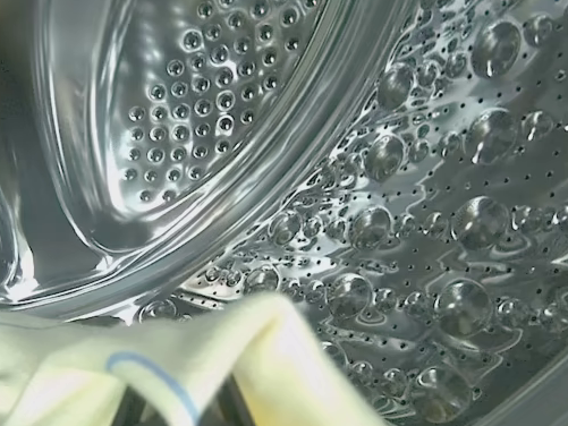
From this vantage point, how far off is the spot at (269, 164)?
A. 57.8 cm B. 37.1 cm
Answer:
B
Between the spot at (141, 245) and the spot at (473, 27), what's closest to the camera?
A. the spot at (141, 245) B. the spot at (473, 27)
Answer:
B
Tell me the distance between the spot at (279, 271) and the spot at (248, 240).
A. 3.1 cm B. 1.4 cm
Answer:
A
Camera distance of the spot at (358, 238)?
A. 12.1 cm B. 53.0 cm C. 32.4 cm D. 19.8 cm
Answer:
C
